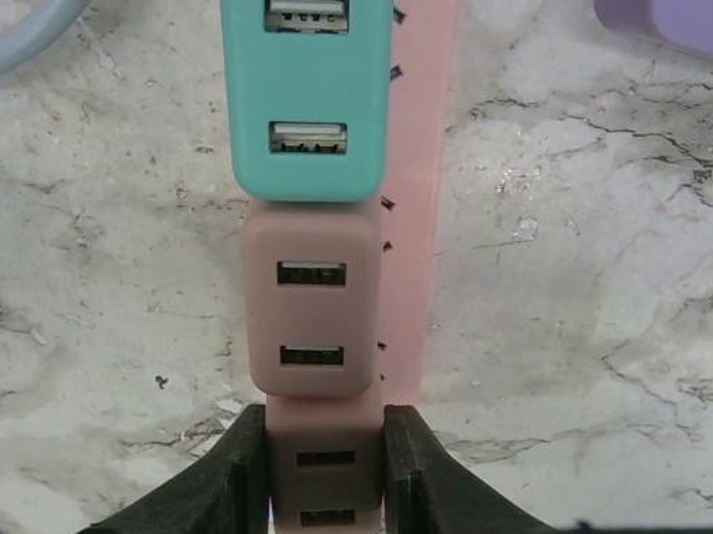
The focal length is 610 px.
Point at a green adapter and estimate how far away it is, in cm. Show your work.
Pixel: (305, 45)
Edges: (228, 101), (388, 101)
Apparent span = 388 - 228 = 160 px
True span ~ 2.5 cm
Depth = focal length * true span / apparent span = 610 * 2.5 / 160 = 9.5 cm
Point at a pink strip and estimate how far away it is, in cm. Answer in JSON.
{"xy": [424, 34], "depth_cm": 13.1}
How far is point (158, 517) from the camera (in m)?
0.082
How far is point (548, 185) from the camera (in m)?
0.179
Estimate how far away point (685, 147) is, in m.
0.174
